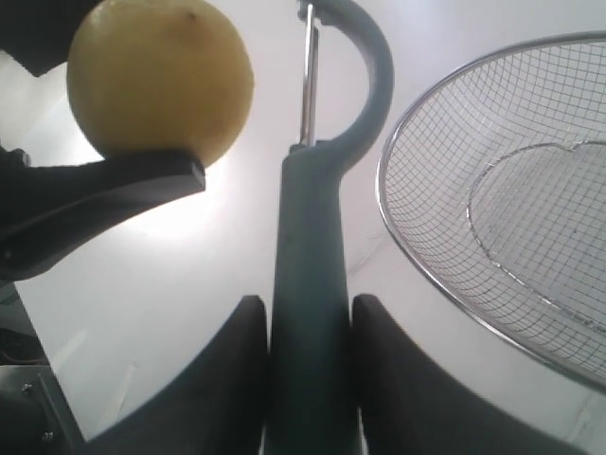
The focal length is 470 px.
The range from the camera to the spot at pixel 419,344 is 0.32 m.
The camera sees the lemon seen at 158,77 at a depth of 0.13 m.
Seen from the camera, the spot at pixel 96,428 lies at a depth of 0.42 m.
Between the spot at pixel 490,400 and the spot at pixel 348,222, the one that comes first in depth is the spot at pixel 490,400.
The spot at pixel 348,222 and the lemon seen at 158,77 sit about 0.29 m from each other.
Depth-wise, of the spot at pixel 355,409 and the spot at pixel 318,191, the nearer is the spot at pixel 355,409.
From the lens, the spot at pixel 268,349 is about 0.11 m away.
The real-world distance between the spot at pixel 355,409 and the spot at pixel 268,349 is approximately 0.02 m.
